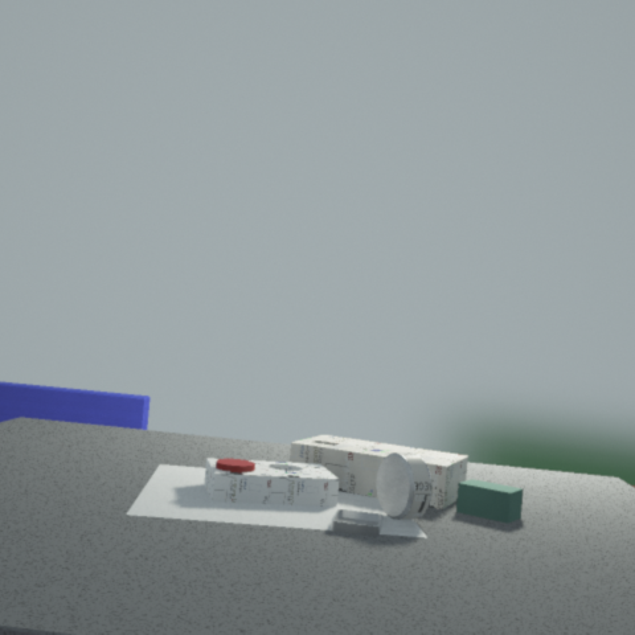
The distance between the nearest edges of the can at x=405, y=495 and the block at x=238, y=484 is 5.0 cm.
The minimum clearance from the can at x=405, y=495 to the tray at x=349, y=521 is 2.8 cm.
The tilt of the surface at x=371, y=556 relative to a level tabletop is 0°.
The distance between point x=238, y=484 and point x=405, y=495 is 21.7 cm.
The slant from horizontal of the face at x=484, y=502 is 90°.
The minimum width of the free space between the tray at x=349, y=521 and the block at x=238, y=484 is 6.8 cm.
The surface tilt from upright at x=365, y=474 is 0°.
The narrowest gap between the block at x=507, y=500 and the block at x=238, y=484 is 17.0 cm.
